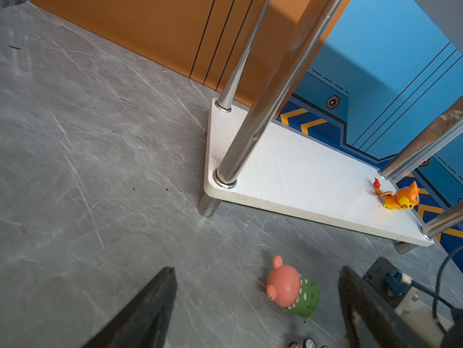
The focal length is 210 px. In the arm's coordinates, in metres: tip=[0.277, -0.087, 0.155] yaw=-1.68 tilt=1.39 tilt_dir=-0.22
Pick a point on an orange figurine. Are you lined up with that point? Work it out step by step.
Orange figurine: pixel (294, 292)
Going straight down, the gripper lands: below the image
Offset right in the image ≈ 0.112 m
Offset up in the image ≈ 0.051 m
Image right, in the arm's axes = (cos(yaw), sin(yaw)) = (cos(-1.68), sin(-1.68)) = (-0.109, -0.994)
Image up, in the arm's axes = (-sin(yaw), cos(yaw)) = (0.994, -0.109)
Move = offset right × image right + offset up × image up = 0.112 × (-0.109, -0.994) + 0.051 × (0.994, -0.109) = (0.038, -0.117) m
New position = tip + move = (0.277, -0.087) + (0.038, -0.117) = (0.315, -0.204) m
Distance to move = √(0.038² + (-0.117)²) = 0.123 m
Lined up (within 0.02 m)? 0.123 ≥ 0.02, so no
